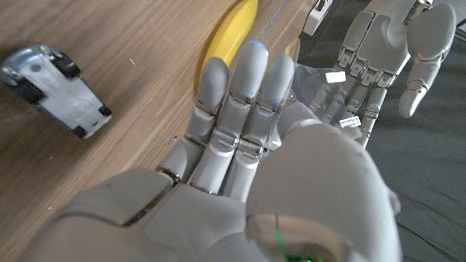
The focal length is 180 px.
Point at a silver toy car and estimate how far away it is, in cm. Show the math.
Pixel: (53, 77)
Edges: (42, 108), (76, 66)
Size in pixels = sqrt((76 - 42)^2 + (108 - 66)^2) = 54 px
Physical size: about 3.2 cm
Distance from the camera = focal length * physical size / size in pixels = 180 * 3.2 / 54 = 10.7 cm
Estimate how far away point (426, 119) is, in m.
0.67
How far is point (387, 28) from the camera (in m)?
0.25
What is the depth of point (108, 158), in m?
0.21
